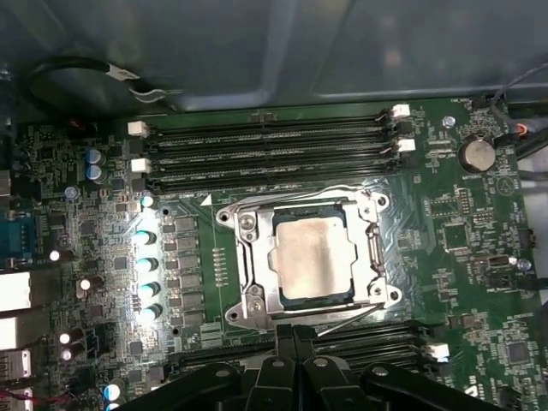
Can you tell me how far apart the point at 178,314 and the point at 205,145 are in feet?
0.313

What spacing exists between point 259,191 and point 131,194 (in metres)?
0.072

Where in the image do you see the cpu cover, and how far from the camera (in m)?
(248, 257), 0.189 m

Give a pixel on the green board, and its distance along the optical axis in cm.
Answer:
[462,248], 20.8 cm

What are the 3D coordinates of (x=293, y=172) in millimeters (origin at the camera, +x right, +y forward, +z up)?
(12, 199, 21)

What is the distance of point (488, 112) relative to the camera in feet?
0.719

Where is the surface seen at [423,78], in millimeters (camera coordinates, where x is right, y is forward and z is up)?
(86, 192, 74)

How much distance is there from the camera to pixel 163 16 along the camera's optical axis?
122 millimetres

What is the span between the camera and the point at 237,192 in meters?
0.196

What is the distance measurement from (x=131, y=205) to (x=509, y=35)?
0.675 ft

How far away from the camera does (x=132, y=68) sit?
0.155 m

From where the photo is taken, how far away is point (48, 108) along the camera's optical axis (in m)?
0.158

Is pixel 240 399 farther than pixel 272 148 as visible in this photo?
No

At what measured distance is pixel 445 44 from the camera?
0.158m

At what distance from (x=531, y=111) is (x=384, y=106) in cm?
11.8

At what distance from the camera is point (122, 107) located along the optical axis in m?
0.186

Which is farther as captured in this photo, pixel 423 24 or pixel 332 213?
pixel 332 213

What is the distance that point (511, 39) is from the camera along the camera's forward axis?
0.522ft

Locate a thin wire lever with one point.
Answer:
[349,320]

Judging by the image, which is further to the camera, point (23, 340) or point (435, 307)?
point (435, 307)
